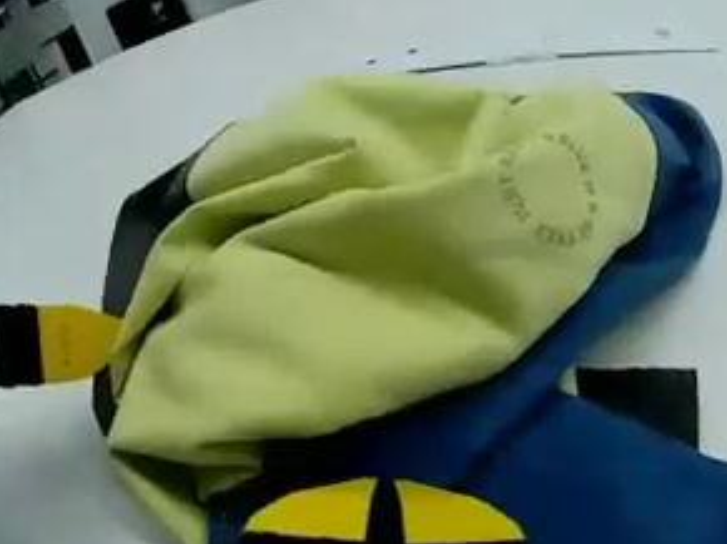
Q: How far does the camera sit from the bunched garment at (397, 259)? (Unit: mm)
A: 138 mm.
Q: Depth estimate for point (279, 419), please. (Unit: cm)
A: 12.5 cm.
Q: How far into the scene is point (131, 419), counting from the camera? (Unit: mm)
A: 132 mm.
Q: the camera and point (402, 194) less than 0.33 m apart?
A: Yes.
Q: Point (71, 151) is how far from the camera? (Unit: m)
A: 0.566 m.
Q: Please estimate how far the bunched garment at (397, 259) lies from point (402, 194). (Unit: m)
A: 0.017 m.
